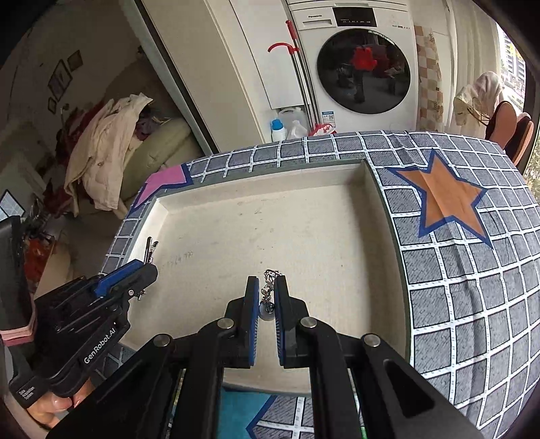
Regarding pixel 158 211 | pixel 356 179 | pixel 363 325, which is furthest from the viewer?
pixel 158 211

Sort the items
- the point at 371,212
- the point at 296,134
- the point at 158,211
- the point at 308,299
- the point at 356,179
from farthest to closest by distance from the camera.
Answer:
the point at 296,134 > the point at 158,211 > the point at 356,179 > the point at 371,212 > the point at 308,299

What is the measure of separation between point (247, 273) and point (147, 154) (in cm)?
81.0

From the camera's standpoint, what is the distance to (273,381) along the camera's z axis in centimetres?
13.2

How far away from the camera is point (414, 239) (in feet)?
0.54

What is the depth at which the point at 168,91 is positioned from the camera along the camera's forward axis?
77.4 cm

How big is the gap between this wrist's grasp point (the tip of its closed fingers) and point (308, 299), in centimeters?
5.5

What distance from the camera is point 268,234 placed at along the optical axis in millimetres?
217

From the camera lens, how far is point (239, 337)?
71 millimetres

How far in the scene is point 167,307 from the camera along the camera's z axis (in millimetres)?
200

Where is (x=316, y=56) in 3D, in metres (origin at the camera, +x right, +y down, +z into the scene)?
(0.253, -0.842, 0.718)

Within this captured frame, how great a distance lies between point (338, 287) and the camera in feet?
0.53

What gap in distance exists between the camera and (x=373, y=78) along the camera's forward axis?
0.72 m

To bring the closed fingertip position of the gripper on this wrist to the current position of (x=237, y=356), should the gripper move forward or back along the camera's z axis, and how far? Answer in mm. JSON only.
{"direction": "back", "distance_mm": 67}

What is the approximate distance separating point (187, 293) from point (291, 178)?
17.1 centimetres

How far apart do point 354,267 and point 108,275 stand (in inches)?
8.85

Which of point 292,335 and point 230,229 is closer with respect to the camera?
point 292,335

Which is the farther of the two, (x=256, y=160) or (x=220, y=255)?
(x=256, y=160)

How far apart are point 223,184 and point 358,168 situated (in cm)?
16.1

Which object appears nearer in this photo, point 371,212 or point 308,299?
point 308,299

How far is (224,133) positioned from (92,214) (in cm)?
95.2

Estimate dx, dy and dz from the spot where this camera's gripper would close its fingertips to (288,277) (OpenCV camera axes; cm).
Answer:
(2.0, 0.5, 5.3)

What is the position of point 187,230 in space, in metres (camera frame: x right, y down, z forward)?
(-0.101, 0.000, 0.261)

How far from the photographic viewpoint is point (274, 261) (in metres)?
0.20

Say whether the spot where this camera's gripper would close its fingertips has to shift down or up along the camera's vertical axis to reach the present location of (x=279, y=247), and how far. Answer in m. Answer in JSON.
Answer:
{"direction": "up", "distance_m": 0.020}

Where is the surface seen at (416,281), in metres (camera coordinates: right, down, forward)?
(0.133, 0.044, 0.142)

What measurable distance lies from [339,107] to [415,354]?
115.6cm
